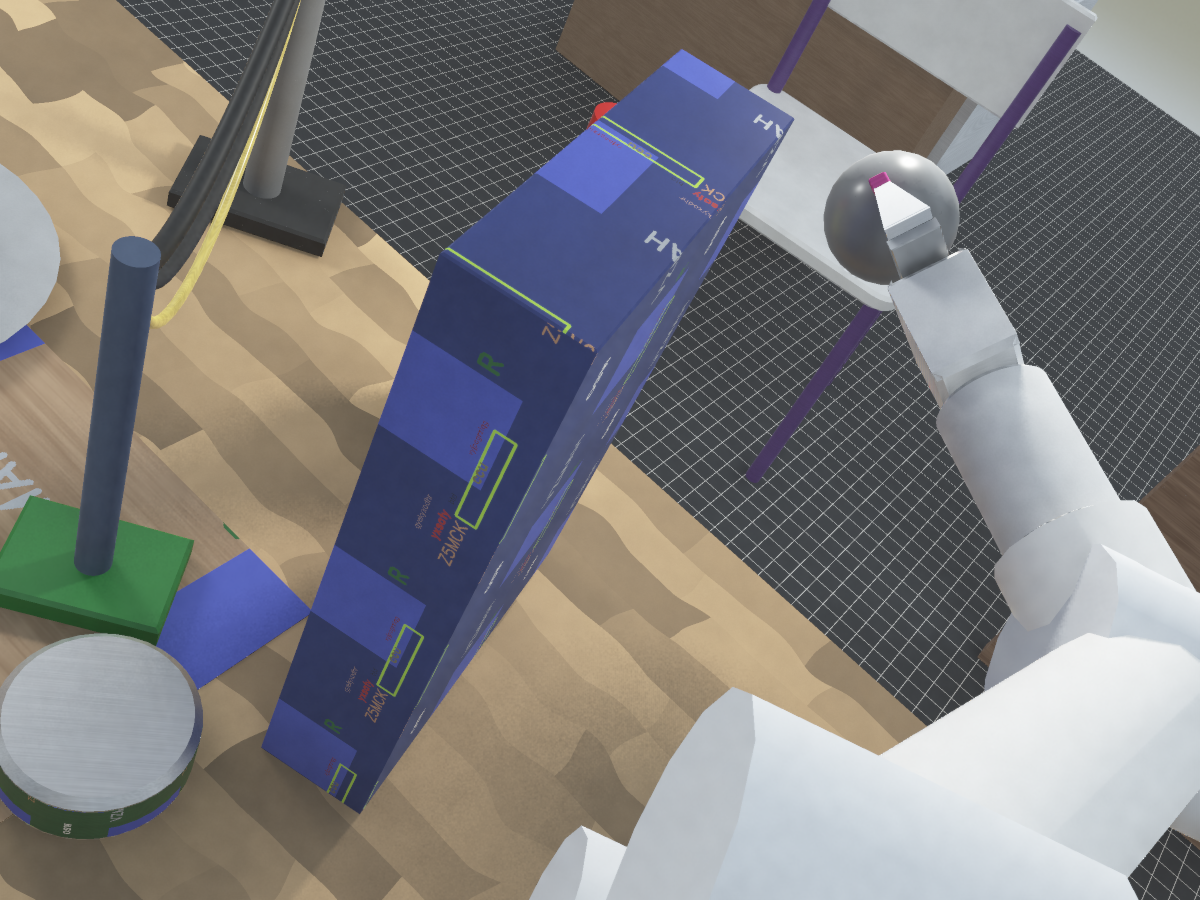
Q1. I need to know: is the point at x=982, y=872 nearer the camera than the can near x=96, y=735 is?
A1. Yes.

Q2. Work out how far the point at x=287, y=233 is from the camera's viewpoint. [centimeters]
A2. 80.4 cm.

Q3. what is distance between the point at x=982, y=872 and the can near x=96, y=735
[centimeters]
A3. 39.4 cm.

